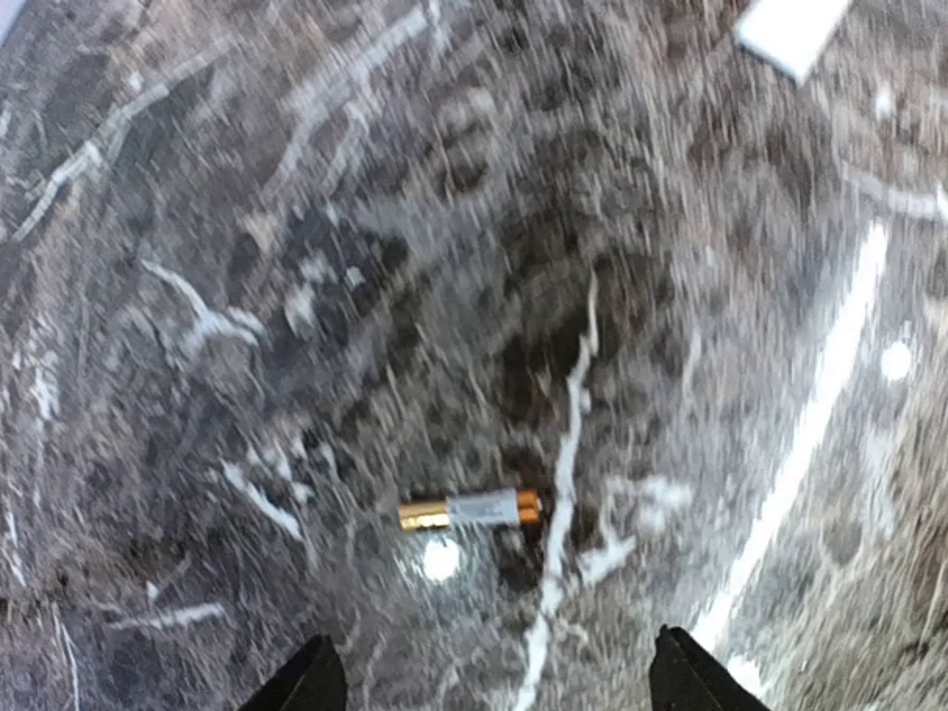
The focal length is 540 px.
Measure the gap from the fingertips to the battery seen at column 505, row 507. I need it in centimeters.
Roughly 7.3 centimeters.
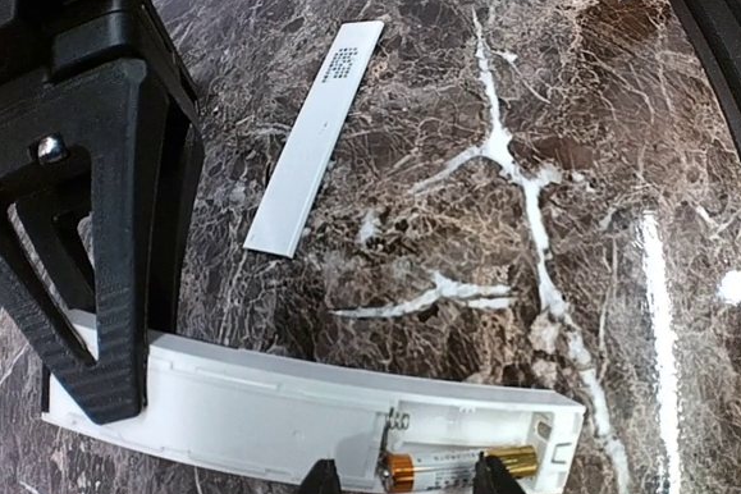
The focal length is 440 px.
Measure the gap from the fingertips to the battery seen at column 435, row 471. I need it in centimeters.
Roughly 1.0 centimeters.
